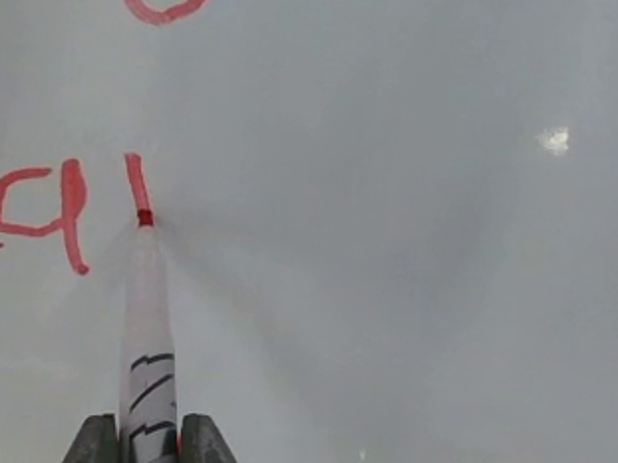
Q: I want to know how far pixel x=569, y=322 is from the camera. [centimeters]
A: 21.3 cm.
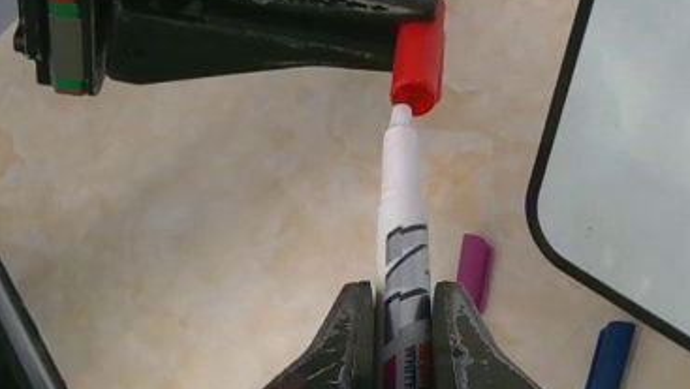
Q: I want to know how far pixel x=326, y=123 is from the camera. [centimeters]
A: 44.6 cm.
